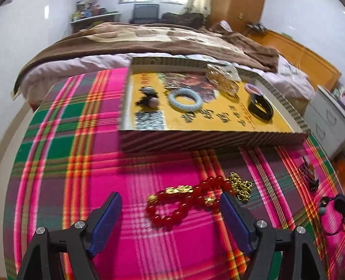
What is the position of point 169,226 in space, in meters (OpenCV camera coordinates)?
(-0.003, 0.074, 0.113)

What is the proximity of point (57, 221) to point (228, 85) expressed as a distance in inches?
12.86

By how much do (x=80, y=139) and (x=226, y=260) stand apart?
206mm

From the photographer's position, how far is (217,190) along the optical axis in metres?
0.142

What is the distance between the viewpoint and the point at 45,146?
0.148 meters

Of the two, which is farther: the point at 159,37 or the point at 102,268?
the point at 159,37

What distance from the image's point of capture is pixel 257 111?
0.233 metres

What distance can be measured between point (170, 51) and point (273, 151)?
1.969 feet

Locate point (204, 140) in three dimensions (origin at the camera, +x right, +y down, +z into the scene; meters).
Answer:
(0.034, 0.000, 0.158)

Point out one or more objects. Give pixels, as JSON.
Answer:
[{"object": "teal bead", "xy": [321, 211]}]

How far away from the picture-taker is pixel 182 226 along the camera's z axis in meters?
0.115

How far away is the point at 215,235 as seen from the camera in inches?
4.34

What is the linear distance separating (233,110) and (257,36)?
212.3cm

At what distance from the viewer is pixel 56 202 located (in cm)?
10.7

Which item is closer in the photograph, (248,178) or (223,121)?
(248,178)

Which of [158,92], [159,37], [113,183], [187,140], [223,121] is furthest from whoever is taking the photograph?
[159,37]

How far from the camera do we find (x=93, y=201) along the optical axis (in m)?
0.117

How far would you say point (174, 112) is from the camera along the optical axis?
210mm
